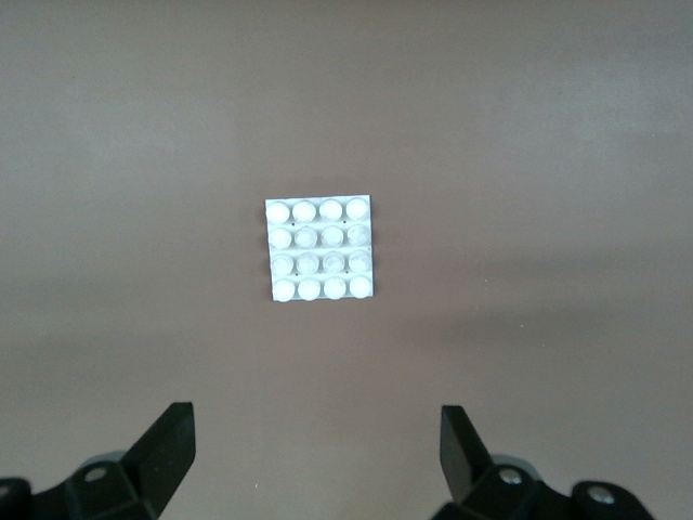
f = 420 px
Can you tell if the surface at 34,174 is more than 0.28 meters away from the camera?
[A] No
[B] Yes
B

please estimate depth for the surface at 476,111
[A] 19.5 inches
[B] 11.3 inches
A

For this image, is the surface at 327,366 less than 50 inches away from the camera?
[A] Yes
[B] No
A

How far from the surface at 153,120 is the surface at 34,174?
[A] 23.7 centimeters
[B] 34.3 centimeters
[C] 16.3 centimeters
C

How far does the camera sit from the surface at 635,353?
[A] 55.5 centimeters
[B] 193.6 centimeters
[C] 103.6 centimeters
A

